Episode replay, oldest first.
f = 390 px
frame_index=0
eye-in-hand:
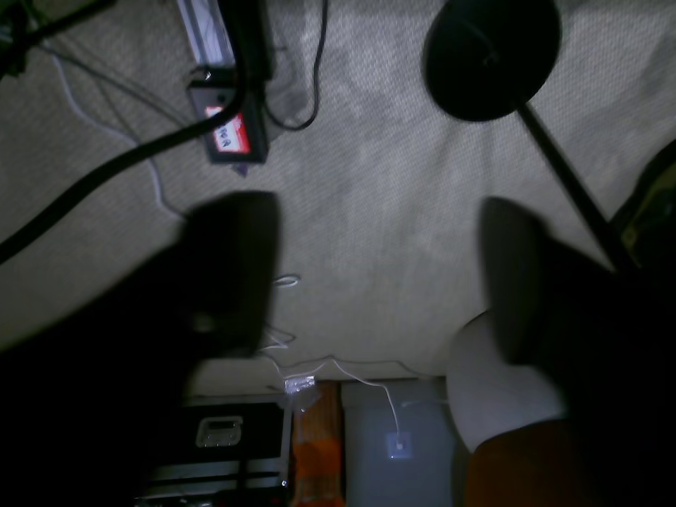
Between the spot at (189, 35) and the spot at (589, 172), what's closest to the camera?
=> spot at (189, 35)
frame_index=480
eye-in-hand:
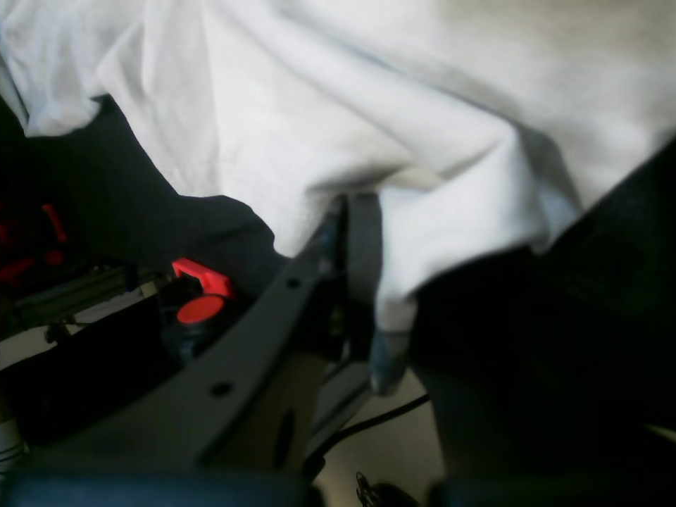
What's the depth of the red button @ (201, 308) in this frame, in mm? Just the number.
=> 208
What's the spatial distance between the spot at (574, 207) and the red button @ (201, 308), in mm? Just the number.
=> 181
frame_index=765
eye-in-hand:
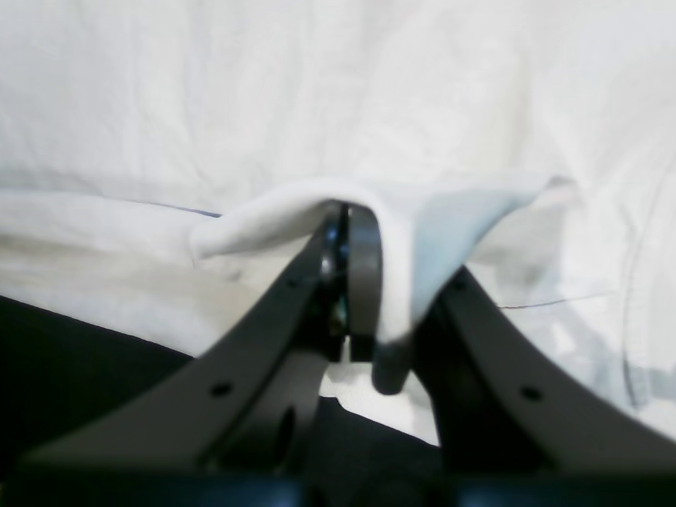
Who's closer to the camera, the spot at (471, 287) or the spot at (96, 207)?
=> spot at (471, 287)
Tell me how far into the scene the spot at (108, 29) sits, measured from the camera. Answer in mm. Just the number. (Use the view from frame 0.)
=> 553
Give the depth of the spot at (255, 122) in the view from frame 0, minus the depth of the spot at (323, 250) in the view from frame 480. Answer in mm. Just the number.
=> 490
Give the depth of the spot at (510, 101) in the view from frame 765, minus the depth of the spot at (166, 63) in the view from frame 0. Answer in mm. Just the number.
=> -422
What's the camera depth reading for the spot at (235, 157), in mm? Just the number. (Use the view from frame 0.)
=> 626
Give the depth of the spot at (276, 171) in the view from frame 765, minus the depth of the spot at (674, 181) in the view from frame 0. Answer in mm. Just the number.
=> -492
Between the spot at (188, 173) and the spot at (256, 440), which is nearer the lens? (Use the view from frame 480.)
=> spot at (256, 440)
